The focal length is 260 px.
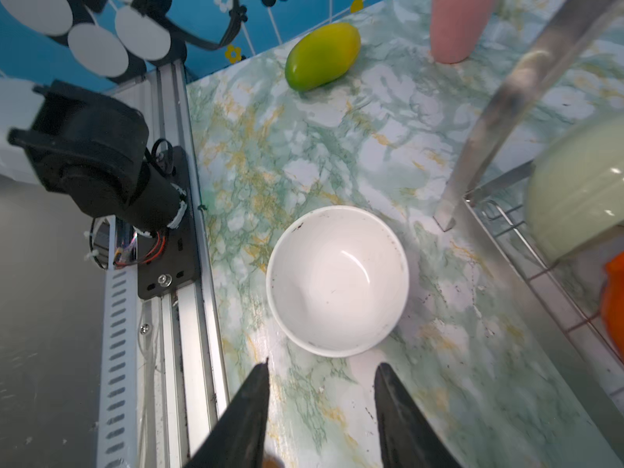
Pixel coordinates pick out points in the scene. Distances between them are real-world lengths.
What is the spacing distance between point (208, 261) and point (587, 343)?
0.361 m

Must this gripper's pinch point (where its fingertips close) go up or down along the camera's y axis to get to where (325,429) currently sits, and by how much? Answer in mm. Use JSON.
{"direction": "down", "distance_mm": 104}

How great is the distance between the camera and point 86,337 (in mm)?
289

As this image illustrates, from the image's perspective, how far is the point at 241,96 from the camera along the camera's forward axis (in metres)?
0.419

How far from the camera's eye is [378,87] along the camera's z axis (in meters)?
0.368

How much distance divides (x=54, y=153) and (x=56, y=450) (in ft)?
0.831

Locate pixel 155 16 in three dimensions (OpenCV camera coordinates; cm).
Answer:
(-26.6, -34.4, 43.9)

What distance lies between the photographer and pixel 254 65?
0.444 meters

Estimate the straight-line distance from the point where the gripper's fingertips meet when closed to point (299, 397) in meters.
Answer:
0.163

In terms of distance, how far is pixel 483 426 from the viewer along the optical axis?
204 mm

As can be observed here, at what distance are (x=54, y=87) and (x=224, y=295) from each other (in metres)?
0.221

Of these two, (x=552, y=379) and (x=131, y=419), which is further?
(x=131, y=419)

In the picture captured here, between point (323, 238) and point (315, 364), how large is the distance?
4.29 inches

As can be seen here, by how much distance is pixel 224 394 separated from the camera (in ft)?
0.802

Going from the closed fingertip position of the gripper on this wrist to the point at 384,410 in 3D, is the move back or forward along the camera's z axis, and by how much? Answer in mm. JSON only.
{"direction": "back", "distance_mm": 23}

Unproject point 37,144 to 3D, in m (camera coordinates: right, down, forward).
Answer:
(-0.200, -0.061, 0.190)

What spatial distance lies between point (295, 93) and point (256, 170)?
5.43 inches

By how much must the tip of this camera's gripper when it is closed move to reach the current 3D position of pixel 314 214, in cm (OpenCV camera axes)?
(0.2, -6.6, 14.3)

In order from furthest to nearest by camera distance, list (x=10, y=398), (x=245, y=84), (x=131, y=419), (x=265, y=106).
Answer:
(x=245, y=84), (x=265, y=106), (x=10, y=398), (x=131, y=419)

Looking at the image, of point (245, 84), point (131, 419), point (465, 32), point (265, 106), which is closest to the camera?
point (131, 419)

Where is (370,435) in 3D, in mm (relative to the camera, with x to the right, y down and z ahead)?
(47, 152, 215)

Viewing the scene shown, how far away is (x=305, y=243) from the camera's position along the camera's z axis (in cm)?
25.1

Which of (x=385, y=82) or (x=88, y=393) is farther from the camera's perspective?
(x=385, y=82)

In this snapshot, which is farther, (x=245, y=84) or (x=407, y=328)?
(x=245, y=84)

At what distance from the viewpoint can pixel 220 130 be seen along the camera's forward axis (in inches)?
15.62

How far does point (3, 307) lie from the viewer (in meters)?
0.323

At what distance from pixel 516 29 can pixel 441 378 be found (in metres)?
0.453
